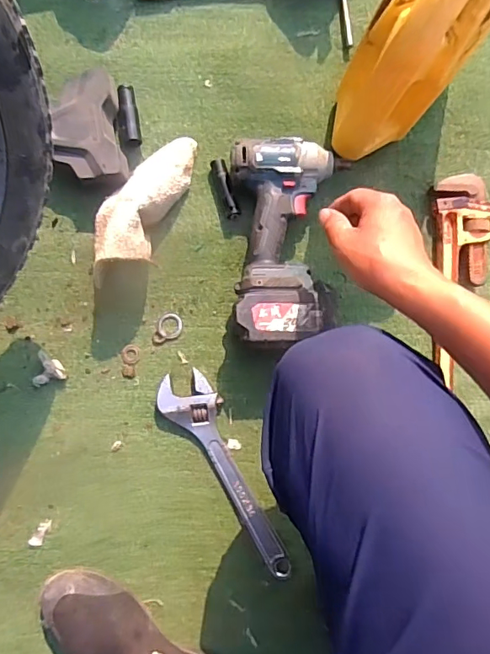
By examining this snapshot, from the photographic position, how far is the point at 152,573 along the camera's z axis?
0.622 m

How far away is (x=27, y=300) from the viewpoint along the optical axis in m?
0.637

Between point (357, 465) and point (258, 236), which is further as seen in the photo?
point (258, 236)

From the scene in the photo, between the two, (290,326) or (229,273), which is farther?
(229,273)

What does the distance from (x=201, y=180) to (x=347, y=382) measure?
38.7 cm

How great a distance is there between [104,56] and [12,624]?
760mm

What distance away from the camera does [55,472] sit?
0.628 m

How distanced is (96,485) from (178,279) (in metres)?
0.288

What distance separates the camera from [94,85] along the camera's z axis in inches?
23.75

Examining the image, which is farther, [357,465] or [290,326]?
[290,326]

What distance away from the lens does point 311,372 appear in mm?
388

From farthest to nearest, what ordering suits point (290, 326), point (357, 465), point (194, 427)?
point (194, 427) > point (290, 326) > point (357, 465)

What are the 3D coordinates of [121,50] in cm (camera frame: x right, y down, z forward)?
(-16.9, -37.7, 65.9)

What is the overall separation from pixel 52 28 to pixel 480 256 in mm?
652

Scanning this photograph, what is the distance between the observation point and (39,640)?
2.075 feet

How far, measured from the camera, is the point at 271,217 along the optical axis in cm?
59.9

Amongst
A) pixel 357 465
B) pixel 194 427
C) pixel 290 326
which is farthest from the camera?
pixel 194 427

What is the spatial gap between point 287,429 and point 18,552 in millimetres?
445

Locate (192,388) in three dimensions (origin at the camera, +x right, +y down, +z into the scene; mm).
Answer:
(-68, 78, 624)

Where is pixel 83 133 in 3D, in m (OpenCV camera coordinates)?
(-0.200, -0.239, 0.597)

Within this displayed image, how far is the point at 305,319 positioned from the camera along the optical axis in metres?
0.562

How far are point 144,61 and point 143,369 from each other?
0.418 metres

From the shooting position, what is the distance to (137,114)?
640 millimetres
